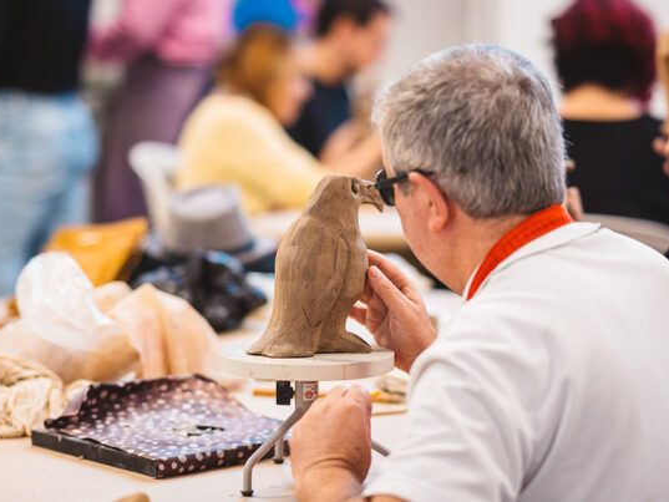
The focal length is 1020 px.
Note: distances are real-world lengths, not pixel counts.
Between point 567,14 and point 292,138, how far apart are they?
7.65 ft

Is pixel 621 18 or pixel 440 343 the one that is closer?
pixel 440 343

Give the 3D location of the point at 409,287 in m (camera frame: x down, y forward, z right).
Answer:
(0.06, 1.72, 0.13)

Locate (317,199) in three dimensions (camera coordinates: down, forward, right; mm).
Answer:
(-78, 1555, -27)

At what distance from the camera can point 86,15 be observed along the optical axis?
5.08 meters

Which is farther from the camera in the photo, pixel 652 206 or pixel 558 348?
pixel 652 206

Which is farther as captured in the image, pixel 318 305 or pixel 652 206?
pixel 652 206

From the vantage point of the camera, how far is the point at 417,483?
110 centimetres

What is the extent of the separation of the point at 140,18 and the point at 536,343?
486 cm

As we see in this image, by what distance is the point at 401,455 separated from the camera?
44.5 inches

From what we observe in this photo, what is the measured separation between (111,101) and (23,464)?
16.0 feet

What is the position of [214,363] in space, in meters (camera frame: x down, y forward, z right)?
(0.24, 2.15, -0.25)

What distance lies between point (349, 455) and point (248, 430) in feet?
1.40

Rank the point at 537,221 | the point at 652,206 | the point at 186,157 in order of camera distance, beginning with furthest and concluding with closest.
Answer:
the point at 186,157 → the point at 652,206 → the point at 537,221

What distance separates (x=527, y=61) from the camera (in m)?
1.35

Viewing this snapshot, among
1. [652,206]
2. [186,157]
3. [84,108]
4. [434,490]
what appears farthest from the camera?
[84,108]

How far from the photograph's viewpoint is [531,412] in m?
1.16

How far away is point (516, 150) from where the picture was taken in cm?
129

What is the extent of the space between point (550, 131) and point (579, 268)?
183mm

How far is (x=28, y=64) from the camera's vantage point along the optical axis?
16.3 feet

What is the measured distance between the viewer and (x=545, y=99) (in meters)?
1.33

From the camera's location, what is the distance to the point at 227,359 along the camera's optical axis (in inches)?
58.9

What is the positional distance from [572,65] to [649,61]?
0.25 metres
